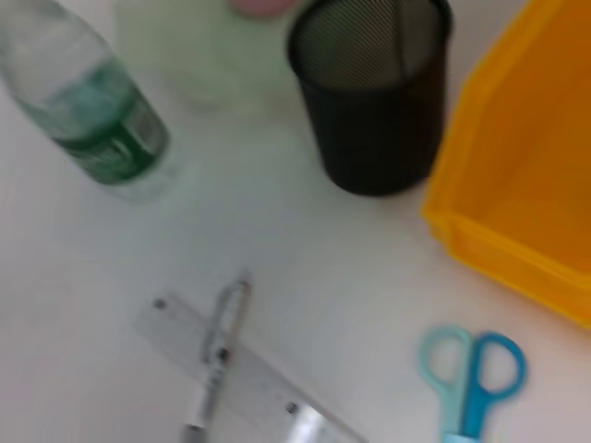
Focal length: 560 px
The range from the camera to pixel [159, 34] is 17.7 inches.
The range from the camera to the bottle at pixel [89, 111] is 12.2 inches.
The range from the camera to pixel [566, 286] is 9.5 inches.
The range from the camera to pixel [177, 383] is 12.5 inches.
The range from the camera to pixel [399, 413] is 11.2 inches.
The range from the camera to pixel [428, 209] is 10.5 inches.
